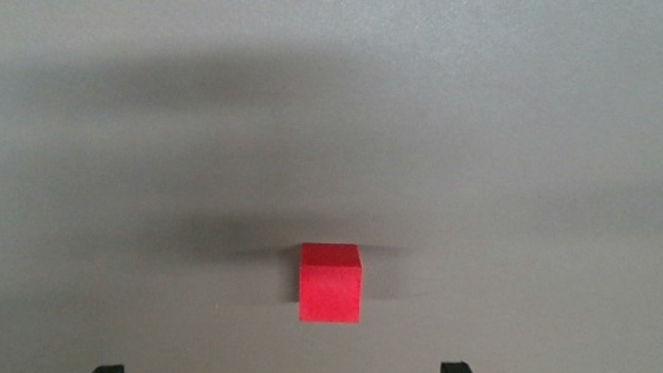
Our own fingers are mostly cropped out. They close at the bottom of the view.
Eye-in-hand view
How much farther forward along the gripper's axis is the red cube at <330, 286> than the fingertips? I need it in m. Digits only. 0.136
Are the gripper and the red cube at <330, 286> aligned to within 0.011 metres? nope
